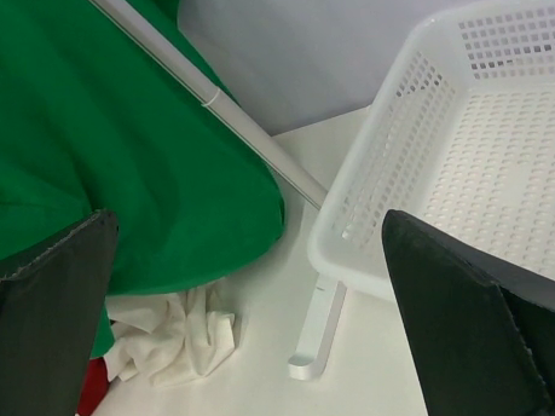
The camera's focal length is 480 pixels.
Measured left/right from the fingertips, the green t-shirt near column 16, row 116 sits 19 centimeters left.
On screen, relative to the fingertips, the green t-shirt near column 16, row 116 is higher.
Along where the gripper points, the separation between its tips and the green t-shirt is 19 centimeters.
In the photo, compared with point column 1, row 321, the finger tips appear higher.
